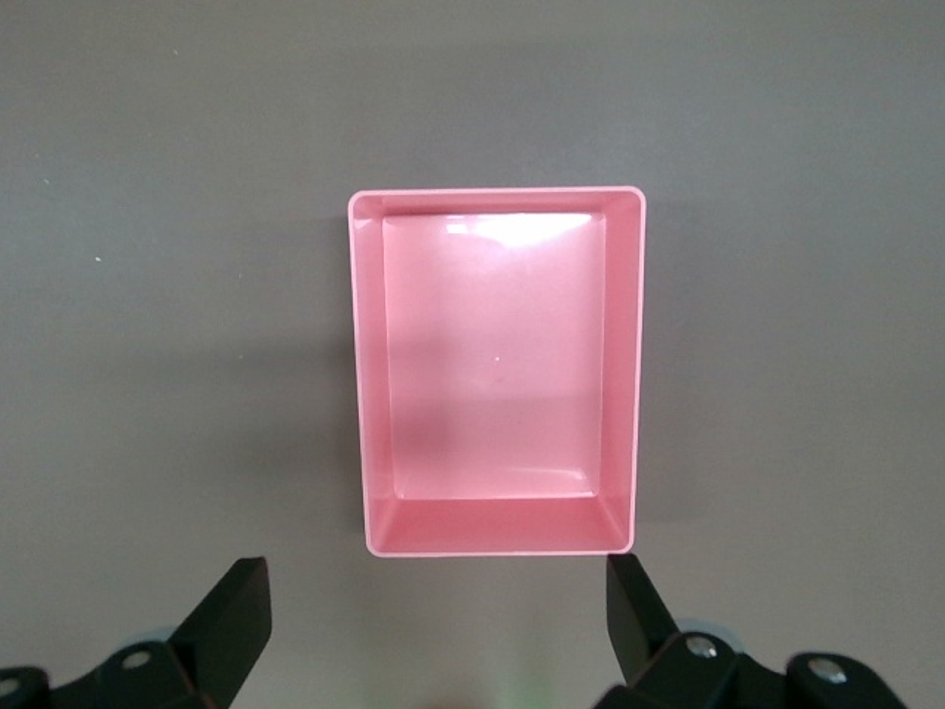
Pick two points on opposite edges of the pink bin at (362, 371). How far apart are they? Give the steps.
True size ≈ 24.3 cm
Opposite edges: (356, 373), (640, 370)
Apparent size = √((640 − 356)² + (373 − 370)²) = 284 px
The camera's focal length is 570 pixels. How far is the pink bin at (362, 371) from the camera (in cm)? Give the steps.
Distance from the camera = focal length × true size ÷ apparent size = 570 × 24.3 ÷ 284 = 48.8 cm
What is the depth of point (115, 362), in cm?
58.5
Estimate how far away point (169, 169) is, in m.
0.55
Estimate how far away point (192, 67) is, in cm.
53.3
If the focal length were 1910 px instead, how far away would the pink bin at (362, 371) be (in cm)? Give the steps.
Distance from the camera = focal length × true size ÷ apparent size = 1910 × 24.3 ÷ 284 = 163.4 cm
